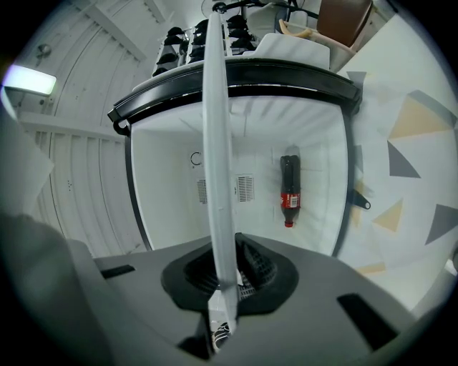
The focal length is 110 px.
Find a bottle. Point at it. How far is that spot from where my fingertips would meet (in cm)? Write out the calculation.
Where the fingertips would meet: pixel (224, 233), depth ≈ 10.7 cm
Bottle: pixel (289, 189), depth ≈ 30.3 cm
Ahead = object depth - fingertip depth = 30.3 - 10.7 = 19.6 cm
Right of the fingertips ≈ 18.2 cm
Down from the fingertips ≈ -3.2 cm
Straight-line distance = sqrt(ahead^2 + right^2 + down^2) = sqrt(19.6^2 + 18.2^2 + (-3.2)^2) = 26.9 cm
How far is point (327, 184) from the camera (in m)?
0.195
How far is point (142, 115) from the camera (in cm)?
14.2
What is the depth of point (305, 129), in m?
0.214
